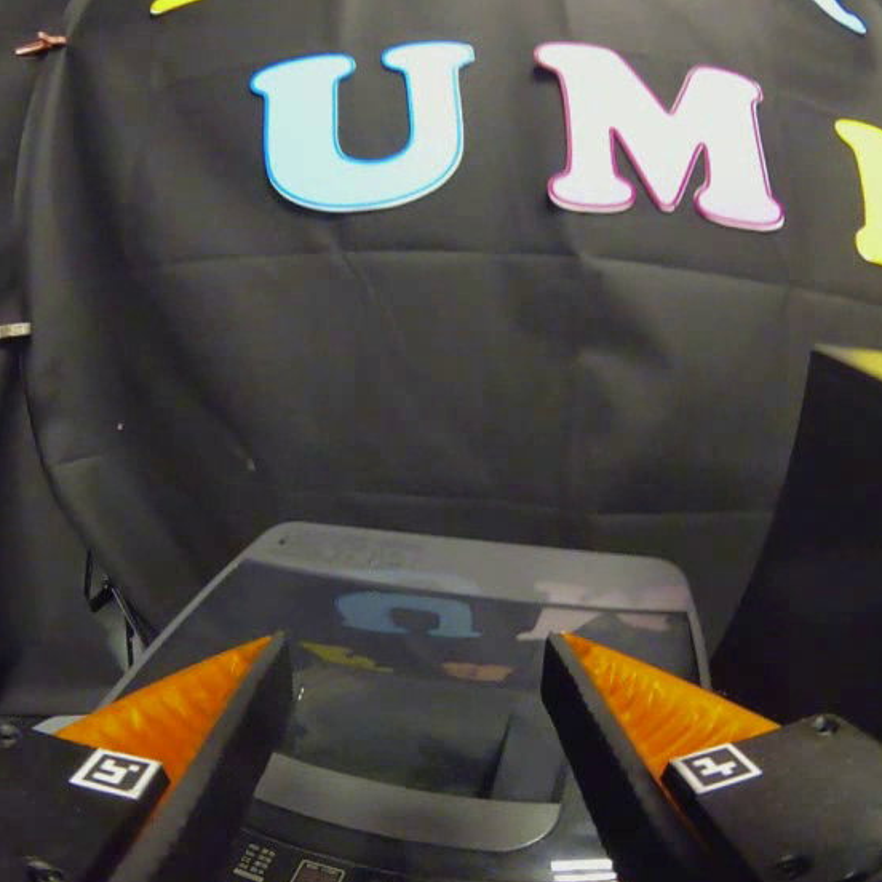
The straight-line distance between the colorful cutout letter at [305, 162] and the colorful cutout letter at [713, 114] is 59.5 cm.
